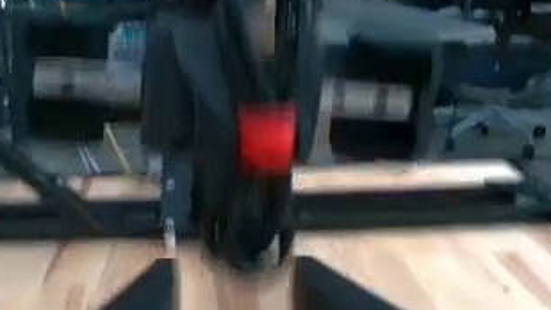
Query: What's the z-distance of the spot at column 516, row 95 from the camera?
Result: 3465 millimetres
Query: Say which is nearer to the lens: the spot at column 466, row 116 or the spot at column 528, row 285.
Result: the spot at column 528, row 285
Query: What's the z-distance of the spot at column 428, row 277 from the camera?
Result: 562 millimetres
Query: The spot at column 91, row 234 is how far from the camera?
Result: 589 millimetres
Query: In the actual world, the spot at column 516, row 95 is how far from the spot at column 466, row 116?
Result: 284 millimetres
Query: Give me the range from the camera to the spot at column 230, row 287.
Result: 526 millimetres
Query: Need depth of the spot at column 15, row 294 from the camera.
Result: 489 millimetres
Query: How far off is the spot at column 15, row 294 from the spot at column 230, row 287?
Result: 197 millimetres
